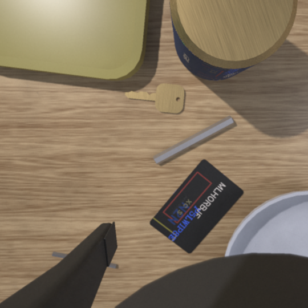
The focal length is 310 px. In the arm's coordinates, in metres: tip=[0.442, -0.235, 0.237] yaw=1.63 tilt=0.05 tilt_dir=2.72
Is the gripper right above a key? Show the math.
Key: pixel (163, 98)
Where the gripper would land: (199, 167)
Error right in the image: about -0.030 m
Error up in the image: about 0.068 m
Image right, in the arm's axes = (cos(yaw), sin(yaw)) = (cos(1.63), sin(1.63)) = (-0.059, 0.998)
Image up, in the arm's axes = (-sin(yaw), cos(yaw)) = (-0.998, -0.059)
Move = error right * image right + error up * image up = -0.030 * (-0.059, 0.998) + 0.068 * (-0.998, -0.059) = (-0.066, -0.034) m
Target = tip + move = (0.442, -0.235) + (-0.066, -0.034) = (0.376, -0.269) m
Distance to move = sqrt((-0.066)^2 + (-0.034)^2) = 0.074 m
Lined up (within 0.02 m)? 0.074 >= 0.02, so no
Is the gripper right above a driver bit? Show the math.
Driver bit: pixel (193, 139)
Where the gripper would land: (199, 167)
Error right in the image: about -0.004 m
Error up in the image: about 0.028 m
Image right, in the arm's axes = (cos(yaw), sin(yaw)) = (cos(1.63), sin(1.63)) = (-0.059, 0.998)
Image up, in the arm's axes = (-sin(yaw), cos(yaw)) = (-0.998, -0.059)
Move = error right * image right + error up * image up = -0.004 * (-0.059, 0.998) + 0.028 * (-0.998, -0.059) = (-0.028, -0.006) m
Target = tip + move = (0.442, -0.235) + (-0.028, -0.006) = (0.414, -0.241) m
Distance to move = sqrt((-0.028)^2 + (-0.006)^2) = 0.029 m
Lined up (within 0.02 m)? 0.029 >= 0.02, so no
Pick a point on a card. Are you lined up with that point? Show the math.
Card: pixel (196, 206)
Where the gripper would land: (199, 167)
Error right in the image: about -0.004 m
Error up in the image: about -0.040 m
Image right, in the arm's axes = (cos(yaw), sin(yaw)) = (cos(1.63), sin(1.63)) = (-0.059, 0.998)
Image up, in the arm's axes = (-sin(yaw), cos(yaw)) = (-0.998, -0.059)
Move = error right * image right + error up * image up = -0.004 * (-0.059, 0.998) + (-0.040) * (-0.998, -0.059) = (0.040, -0.002) m
Target = tip + move = (0.442, -0.235) + (0.040, -0.002) = (0.482, -0.237) m
Distance to move = sqrt(0.040^2 + (-0.002)^2) = 0.040 m
Lined up (within 0.02 m)? 0.040 >= 0.02, so no
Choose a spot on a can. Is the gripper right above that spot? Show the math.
Can: pixel (228, 33)
Where the gripper would land: (199, 167)
Error right in the image: about 0.016 m
Error up in the image: about 0.100 m
Image right, in the arm's axes = (cos(yaw), sin(yaw)) = (cos(1.63), sin(1.63)) = (-0.059, 0.998)
Image up, in the arm's axes = (-sin(yaw), cos(yaw)) = (-0.998, -0.059)
Move = error right * image right + error up * image up = 0.016 * (-0.059, 0.998) + 0.100 * (-0.998, -0.059) = (-0.101, 0.010) m
Target = tip + move = (0.442, -0.235) + (-0.101, 0.010) = (0.341, -0.225) m
Distance to move = sqrt((-0.101)^2 + 0.010^2) = 0.101 m
Lined up (within 0.02 m)? 0.101 >= 0.02, so no
